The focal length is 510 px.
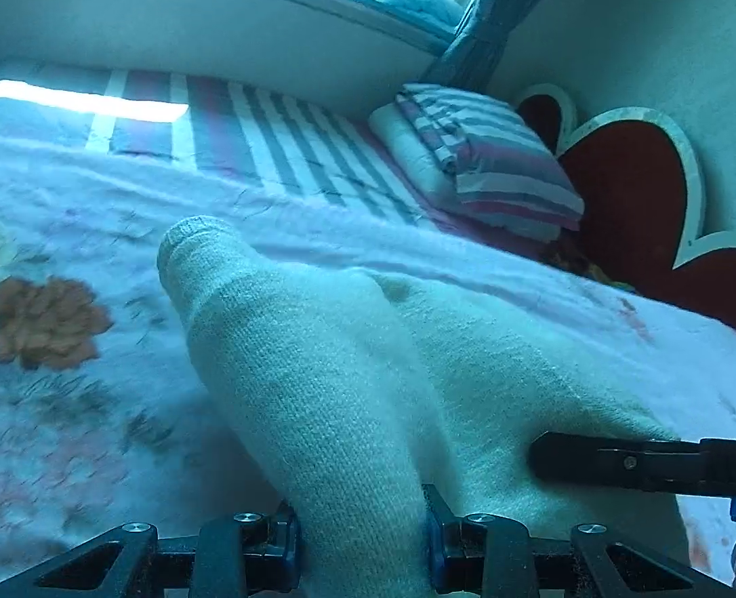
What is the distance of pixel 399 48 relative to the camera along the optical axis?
186.5 centimetres

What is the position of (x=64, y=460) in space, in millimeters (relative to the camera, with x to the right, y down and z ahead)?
(-138, 68, 191)

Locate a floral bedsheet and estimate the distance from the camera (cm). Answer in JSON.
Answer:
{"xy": [25, 325], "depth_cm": 23.4}

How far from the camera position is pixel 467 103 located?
1.647 meters

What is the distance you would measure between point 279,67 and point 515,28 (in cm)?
97.7

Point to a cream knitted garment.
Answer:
[330,380]

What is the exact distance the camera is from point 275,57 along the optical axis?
5.650 ft

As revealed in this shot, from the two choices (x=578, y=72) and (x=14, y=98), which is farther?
(x=578, y=72)

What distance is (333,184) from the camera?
52.09 inches

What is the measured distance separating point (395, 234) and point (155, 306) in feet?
0.925

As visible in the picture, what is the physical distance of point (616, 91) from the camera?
1.773 meters

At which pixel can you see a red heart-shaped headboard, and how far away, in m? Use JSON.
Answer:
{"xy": [628, 176], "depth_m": 1.635}

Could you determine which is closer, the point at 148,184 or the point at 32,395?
the point at 32,395

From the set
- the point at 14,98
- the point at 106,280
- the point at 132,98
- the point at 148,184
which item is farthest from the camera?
the point at 132,98

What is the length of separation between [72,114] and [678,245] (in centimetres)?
183.2

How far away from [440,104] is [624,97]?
2.587ft

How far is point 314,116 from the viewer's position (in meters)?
1.744

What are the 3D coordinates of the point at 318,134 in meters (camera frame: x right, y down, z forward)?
(-0.161, -0.545, 1.612)

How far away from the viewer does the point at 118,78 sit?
141.8 centimetres

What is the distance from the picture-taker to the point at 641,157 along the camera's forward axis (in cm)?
158.6
